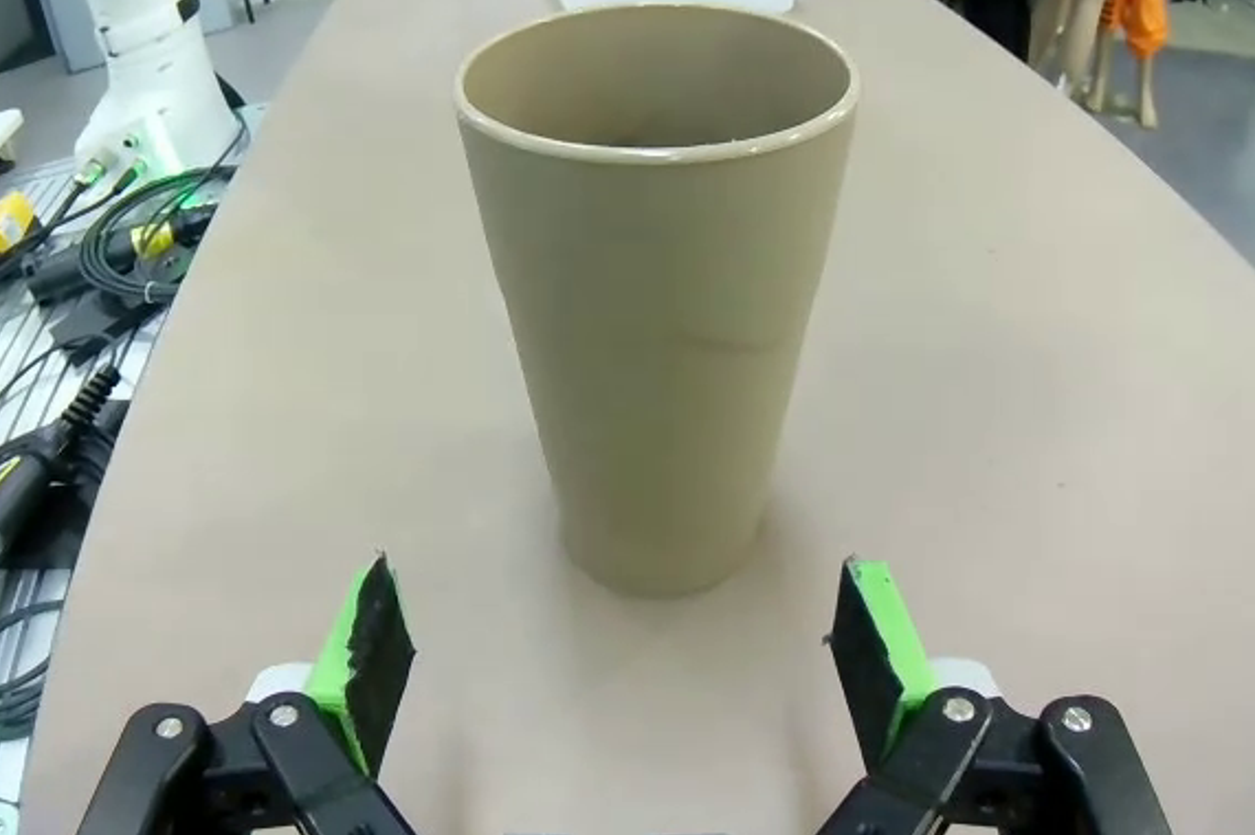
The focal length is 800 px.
Width of the cup near (658,293) greater than 4.2cm?
A) Yes
B) No
-> A
Let me know the depth of the cup near (658,293).
A) 30.6cm
B) 7.5cm
C) 15.1cm
-> C
